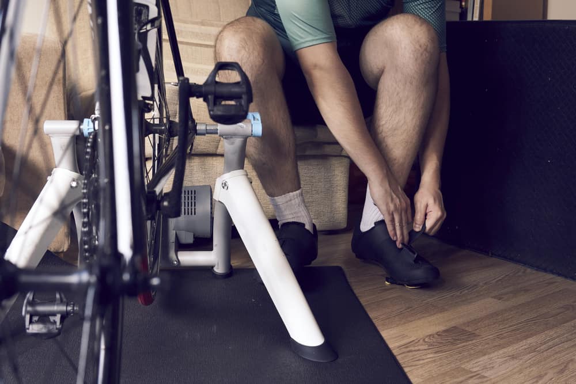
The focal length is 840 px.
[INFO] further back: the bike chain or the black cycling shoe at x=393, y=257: black cycling shoe
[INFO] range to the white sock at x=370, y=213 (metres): 1.84
